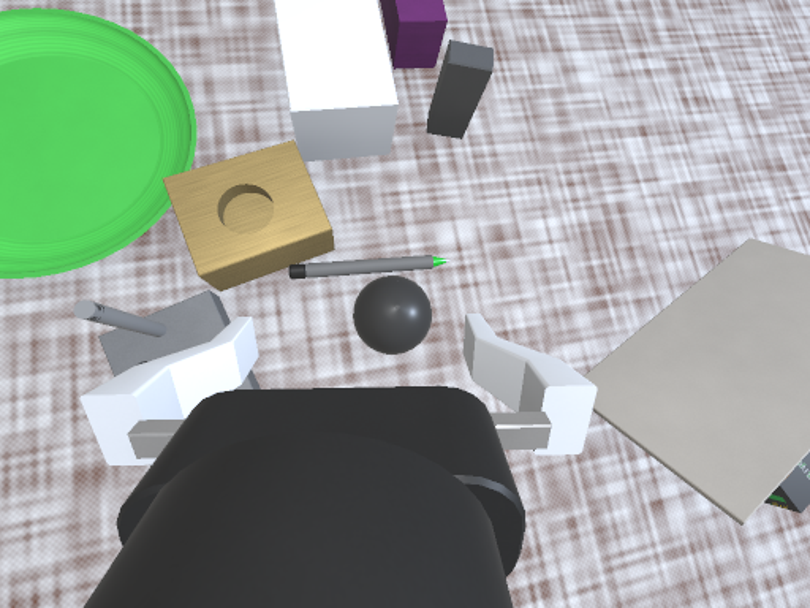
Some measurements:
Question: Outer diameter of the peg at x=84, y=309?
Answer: 0.3 in

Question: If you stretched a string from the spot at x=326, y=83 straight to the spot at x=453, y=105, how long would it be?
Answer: 2.8 in

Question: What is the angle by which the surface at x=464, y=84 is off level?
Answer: 90 deg

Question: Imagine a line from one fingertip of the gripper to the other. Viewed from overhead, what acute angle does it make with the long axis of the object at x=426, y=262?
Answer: 6 deg

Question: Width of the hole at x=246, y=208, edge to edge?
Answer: 1.0 in

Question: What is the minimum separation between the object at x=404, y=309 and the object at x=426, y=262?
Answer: 0.4 in

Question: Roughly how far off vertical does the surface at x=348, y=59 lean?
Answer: 90 deg

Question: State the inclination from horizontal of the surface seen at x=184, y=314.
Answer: 0 deg

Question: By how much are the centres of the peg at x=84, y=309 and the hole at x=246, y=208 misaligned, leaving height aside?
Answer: 2.7 in

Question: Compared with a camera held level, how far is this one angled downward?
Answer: 76 deg

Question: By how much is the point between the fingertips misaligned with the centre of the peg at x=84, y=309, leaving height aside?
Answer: 3.7 in

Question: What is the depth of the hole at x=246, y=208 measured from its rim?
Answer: 0.3 in

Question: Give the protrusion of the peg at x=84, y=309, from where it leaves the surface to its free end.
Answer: 2.0 in

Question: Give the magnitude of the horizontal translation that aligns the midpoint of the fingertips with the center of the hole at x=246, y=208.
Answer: 3.3 in

